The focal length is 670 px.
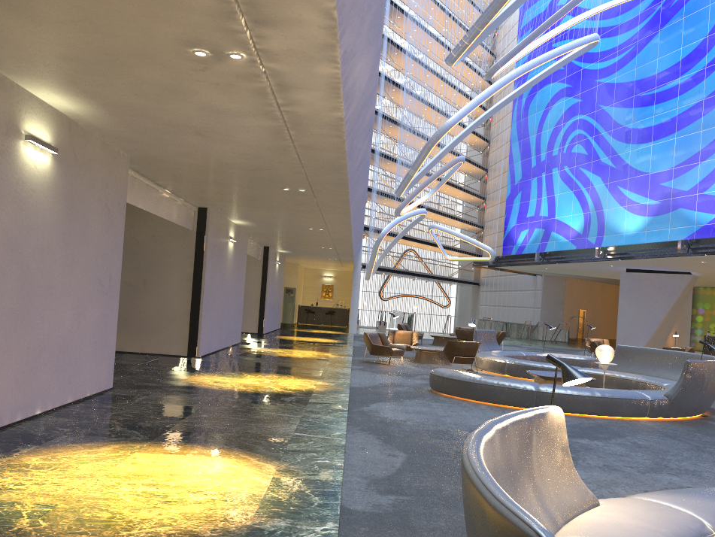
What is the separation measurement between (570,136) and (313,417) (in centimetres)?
3072

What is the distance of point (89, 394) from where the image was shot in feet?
29.4

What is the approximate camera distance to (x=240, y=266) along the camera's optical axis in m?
19.8

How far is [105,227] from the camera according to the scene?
9197 millimetres

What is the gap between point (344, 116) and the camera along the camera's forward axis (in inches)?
279

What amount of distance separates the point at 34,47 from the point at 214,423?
4323 mm

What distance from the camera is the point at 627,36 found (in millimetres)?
31793

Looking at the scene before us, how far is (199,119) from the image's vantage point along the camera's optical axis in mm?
7607

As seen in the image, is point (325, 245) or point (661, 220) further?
point (661, 220)

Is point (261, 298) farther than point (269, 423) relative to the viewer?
Yes

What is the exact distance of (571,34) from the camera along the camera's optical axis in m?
36.3

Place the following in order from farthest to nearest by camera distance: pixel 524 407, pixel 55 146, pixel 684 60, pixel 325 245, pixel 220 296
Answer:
pixel 684 60
pixel 325 245
pixel 220 296
pixel 524 407
pixel 55 146

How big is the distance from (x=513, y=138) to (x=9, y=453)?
3875 cm

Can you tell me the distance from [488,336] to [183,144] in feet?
40.0

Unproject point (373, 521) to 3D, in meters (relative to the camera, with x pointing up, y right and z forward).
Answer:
(-1.78, 0.11, 4.62)

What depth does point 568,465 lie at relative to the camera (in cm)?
396

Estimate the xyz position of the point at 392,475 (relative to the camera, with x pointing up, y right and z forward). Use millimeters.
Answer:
(-1858, 317, 5901)

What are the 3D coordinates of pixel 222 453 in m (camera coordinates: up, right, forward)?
(-1.77, -1.29, 6.33)

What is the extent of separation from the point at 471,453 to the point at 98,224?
7.60 meters

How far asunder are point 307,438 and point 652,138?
2714 centimetres

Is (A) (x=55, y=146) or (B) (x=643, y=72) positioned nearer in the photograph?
(A) (x=55, y=146)

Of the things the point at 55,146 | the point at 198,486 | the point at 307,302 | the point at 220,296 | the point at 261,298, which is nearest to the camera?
the point at 198,486

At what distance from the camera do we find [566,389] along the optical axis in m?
10.3
